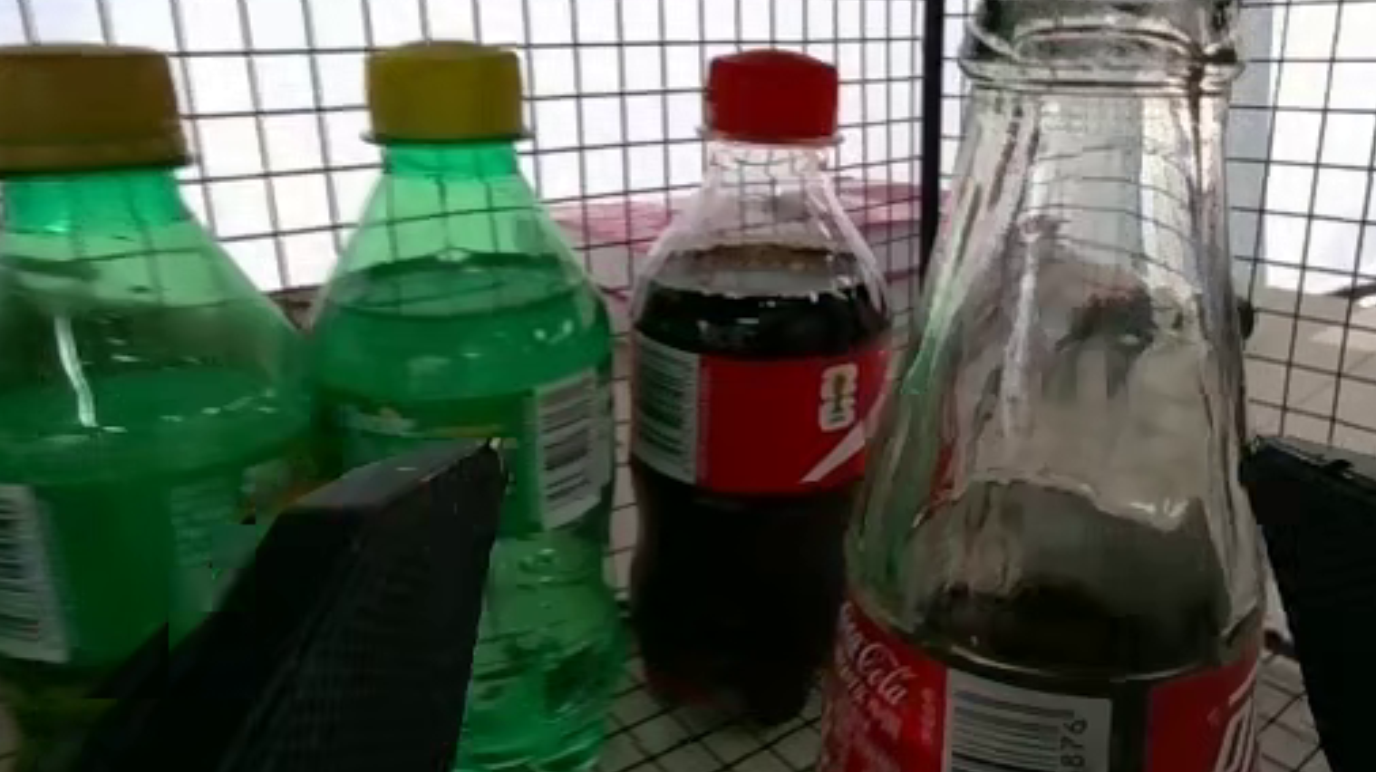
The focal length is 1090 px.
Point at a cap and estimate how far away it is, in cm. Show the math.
Position in the image: (44, 107)
Endpoints: (67, 45), (75, 169)
Apparent size = √((75 - 67)² + (169 - 45)²) = 124 px
True size ≈ 1.9 cm
Distance = focal length · true size / apparent size = 1090 · 1.9 / 124 = 16.7 cm
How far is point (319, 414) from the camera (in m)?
0.21
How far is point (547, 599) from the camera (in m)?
0.23
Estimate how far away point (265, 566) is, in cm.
6.9
